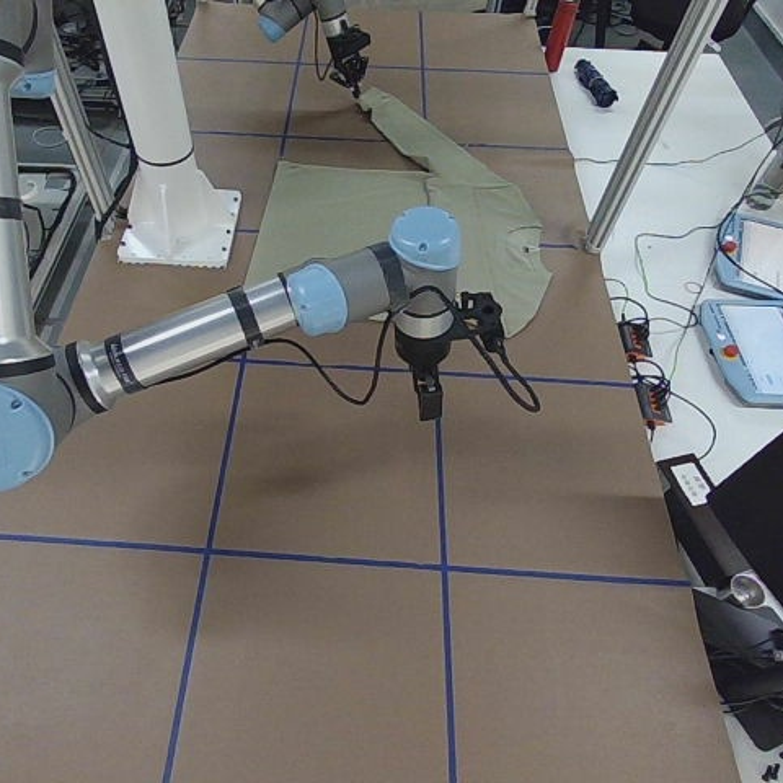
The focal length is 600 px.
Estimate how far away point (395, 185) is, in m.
1.583
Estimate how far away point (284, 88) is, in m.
1.864
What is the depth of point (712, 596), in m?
1.054
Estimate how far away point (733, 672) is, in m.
0.991
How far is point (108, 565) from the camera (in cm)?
100.8
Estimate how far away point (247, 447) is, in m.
1.138
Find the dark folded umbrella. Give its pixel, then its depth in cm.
(604, 95), 196.5 cm
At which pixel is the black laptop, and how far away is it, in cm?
(765, 548), 92.2 cm
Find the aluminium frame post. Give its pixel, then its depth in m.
(663, 113), 1.133 m
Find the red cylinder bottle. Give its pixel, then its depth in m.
(561, 26), 1.990 m
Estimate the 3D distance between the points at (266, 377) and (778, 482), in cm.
86.5
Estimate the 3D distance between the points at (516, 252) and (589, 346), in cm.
30.3
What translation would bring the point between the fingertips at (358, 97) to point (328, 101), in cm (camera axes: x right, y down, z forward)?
-8.6, 0.0, 3.2
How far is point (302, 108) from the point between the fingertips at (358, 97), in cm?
16.8
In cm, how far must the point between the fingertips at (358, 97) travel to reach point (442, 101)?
26.4
